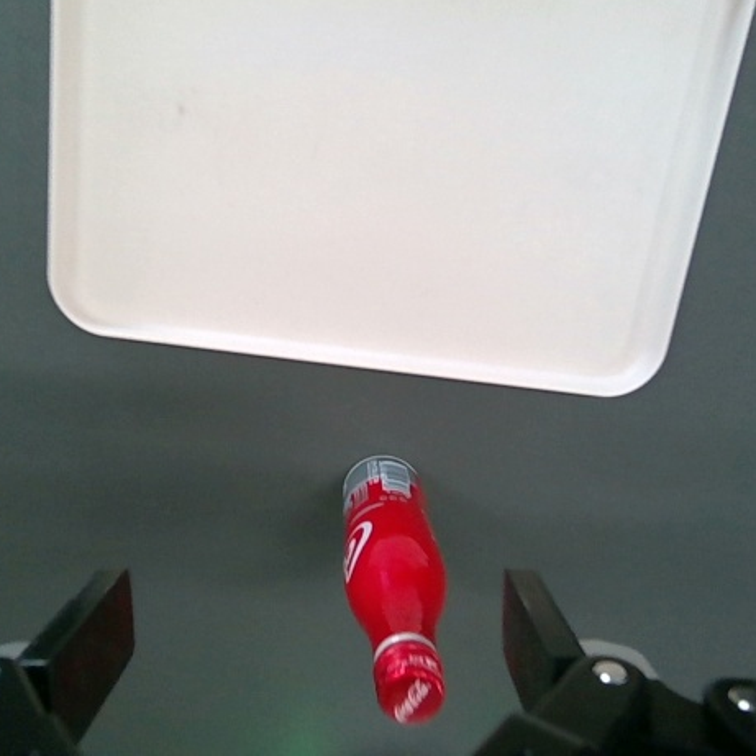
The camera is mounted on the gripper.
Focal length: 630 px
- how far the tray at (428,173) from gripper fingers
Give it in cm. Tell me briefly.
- The tray is 27.9 cm away.
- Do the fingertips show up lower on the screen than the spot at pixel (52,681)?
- No.
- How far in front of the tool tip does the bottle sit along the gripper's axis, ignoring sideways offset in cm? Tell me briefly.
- It's 14.7 cm.
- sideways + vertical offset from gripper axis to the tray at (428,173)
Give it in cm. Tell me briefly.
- Move 5.5 cm to the right and 13.6 cm up.
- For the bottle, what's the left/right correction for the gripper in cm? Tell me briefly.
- That's 3.0 cm to the right.
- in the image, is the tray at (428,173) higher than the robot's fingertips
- Yes.
